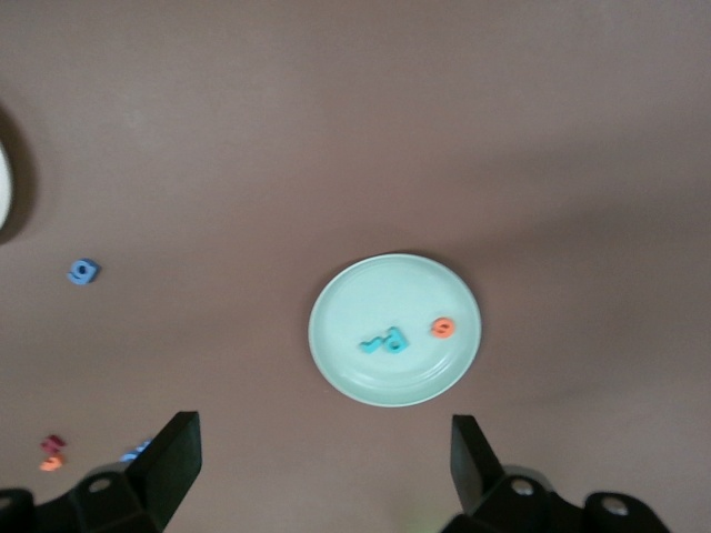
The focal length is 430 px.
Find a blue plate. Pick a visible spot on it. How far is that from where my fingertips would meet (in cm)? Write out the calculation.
Where the fingertips would meet: pixel (329, 424), depth: about 16.4 cm
Blue plate: pixel (376, 349), depth: about 52.9 cm
Forward = object depth - fingertip depth = 52.9 - 16.4 = 36.5 cm
Right of the fingertips: about 3.3 cm
Down from the fingertips: about 4.0 cm
Distance = sqrt(forward^2 + right^2 + down^2) = sqrt(36.5^2 + 3.3^2 + 4.0^2) = 36.9 cm
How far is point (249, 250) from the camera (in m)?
0.497
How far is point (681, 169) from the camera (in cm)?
45.5
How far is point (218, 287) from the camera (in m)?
0.513
